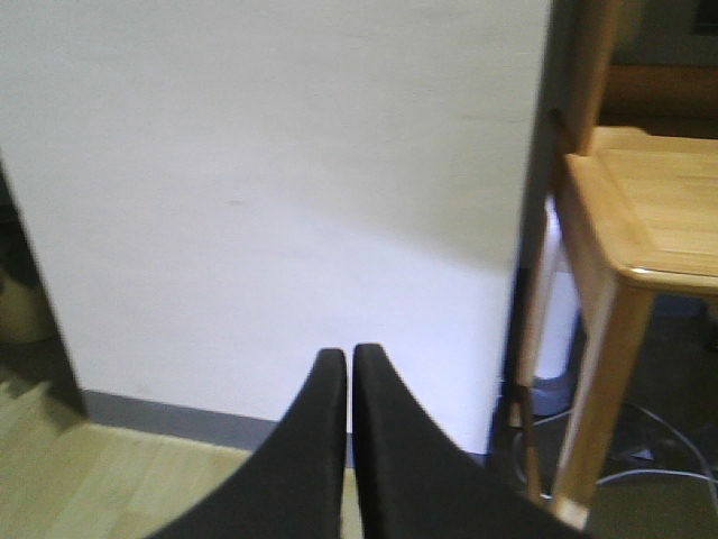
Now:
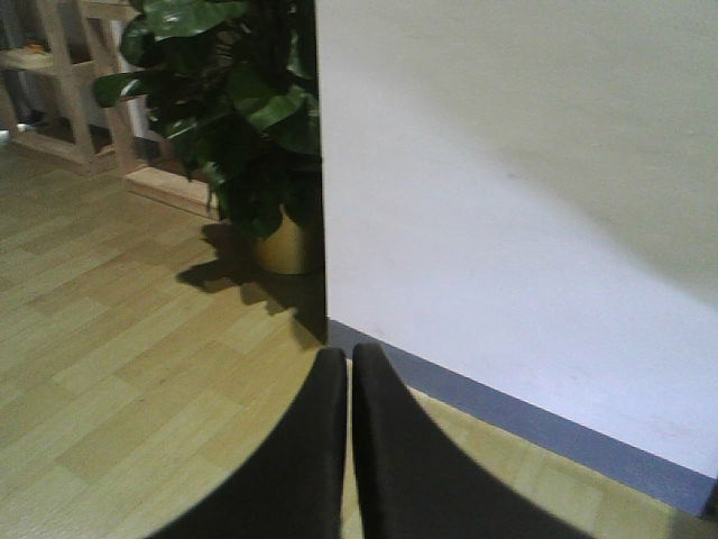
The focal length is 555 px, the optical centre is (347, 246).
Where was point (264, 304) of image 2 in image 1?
[5, 387]
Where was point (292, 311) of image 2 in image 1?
[43, 386]
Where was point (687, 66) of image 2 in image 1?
[368, 73]
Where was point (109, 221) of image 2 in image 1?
out of view
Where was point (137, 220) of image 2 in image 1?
out of view
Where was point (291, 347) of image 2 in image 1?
[44, 432]
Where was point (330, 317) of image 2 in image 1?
[84, 388]
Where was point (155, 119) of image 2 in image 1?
out of view
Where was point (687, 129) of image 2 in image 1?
[383, 136]
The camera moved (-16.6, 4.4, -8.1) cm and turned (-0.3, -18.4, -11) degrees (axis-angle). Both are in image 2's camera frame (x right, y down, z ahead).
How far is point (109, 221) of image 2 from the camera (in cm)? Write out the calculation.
Same point in image 1: out of view, so can't triangulate
Depth ~ 220.3 cm
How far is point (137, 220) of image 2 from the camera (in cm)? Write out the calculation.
Same point in image 1: out of view, so can't triangulate
Depth ~ 221.3 cm
